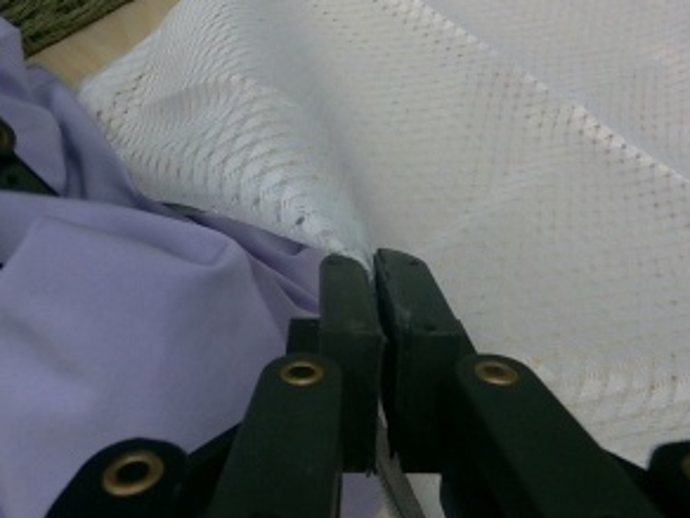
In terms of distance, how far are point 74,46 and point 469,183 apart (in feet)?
0.67

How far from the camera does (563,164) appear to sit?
0.22m

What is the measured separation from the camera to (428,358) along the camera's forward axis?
0.08 meters

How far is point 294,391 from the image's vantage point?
0.07m

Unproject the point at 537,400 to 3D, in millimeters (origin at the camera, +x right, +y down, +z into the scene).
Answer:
(24, 18, 66)

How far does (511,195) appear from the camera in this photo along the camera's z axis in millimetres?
209

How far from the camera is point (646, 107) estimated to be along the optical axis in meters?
0.24

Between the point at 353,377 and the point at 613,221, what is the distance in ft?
0.55

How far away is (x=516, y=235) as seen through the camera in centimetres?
20.0

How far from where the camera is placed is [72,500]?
5.2 centimetres

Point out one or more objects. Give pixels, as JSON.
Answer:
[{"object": "mesh bag", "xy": [591, 190]}, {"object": "garment", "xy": [95, 332]}]

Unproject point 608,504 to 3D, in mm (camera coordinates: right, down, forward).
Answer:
(25, 24, 50)

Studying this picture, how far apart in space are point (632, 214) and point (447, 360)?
0.549 feet

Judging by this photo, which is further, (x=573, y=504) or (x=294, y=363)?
(x=294, y=363)

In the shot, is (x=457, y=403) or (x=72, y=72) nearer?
(x=457, y=403)

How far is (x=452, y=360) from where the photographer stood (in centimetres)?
7.8

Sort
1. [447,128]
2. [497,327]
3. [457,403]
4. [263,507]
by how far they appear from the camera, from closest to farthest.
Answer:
[263,507], [457,403], [497,327], [447,128]
